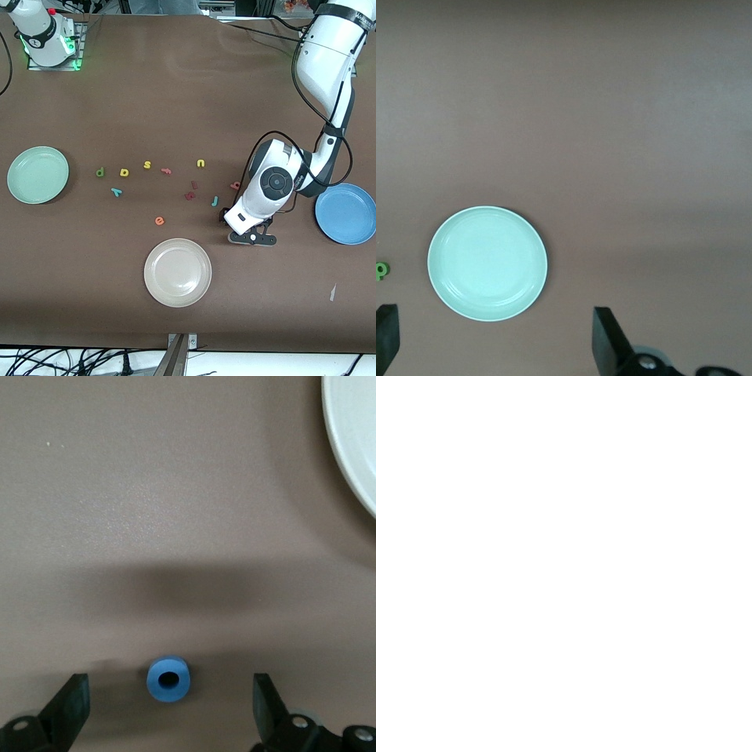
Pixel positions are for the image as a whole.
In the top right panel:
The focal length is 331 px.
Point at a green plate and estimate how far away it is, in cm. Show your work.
Position in the image: (488, 262)
Edges: (427, 263), (547, 263)
Size in the image = 547 - 427 = 120 px
True size ~ 20.0 cm
Distance from the camera = focal length * true size / size in the image = 331 * 20.0 / 120 = 55.2 cm
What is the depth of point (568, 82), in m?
0.523
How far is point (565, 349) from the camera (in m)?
0.583
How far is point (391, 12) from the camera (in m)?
0.524
